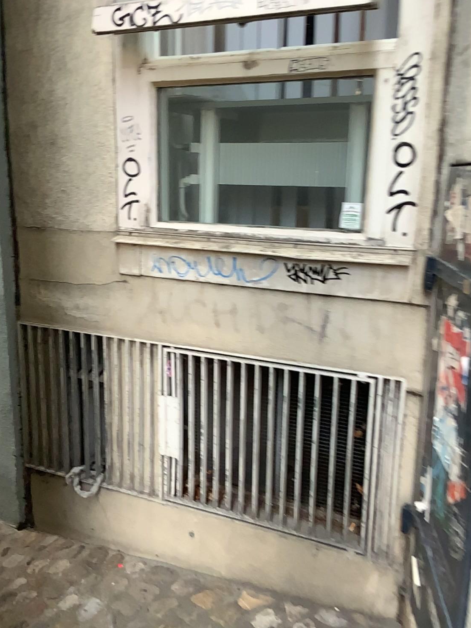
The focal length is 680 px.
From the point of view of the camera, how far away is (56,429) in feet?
8.87

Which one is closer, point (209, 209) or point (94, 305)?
point (209, 209)

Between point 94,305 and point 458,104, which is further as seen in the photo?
point 94,305

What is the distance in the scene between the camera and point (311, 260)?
2.05 metres

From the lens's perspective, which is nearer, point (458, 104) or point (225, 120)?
point (458, 104)

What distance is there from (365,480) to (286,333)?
21.5 inches

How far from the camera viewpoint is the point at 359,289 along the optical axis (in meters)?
1.99

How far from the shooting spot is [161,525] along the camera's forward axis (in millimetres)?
2512

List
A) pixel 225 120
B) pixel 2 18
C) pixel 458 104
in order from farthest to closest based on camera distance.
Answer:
pixel 2 18 > pixel 225 120 > pixel 458 104

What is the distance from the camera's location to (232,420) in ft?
7.51

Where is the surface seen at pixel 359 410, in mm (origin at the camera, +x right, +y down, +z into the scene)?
(390, 305, 2131)

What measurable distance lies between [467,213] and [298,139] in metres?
0.97

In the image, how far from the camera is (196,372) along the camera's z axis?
2.44m

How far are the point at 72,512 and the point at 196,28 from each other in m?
1.88

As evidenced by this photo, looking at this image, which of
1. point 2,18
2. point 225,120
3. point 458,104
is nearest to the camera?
point 458,104

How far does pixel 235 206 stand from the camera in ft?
7.12

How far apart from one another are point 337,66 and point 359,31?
0.39 meters

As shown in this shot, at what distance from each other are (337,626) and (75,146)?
1.83 metres

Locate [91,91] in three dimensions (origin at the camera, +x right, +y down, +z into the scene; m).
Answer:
(-0.49, -0.76, 2.34)

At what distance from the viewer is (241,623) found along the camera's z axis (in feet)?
7.08

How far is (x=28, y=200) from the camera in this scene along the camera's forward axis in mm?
2547

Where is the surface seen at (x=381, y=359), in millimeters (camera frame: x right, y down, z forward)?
(433, 136, 2011)

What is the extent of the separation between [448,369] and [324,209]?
64 centimetres
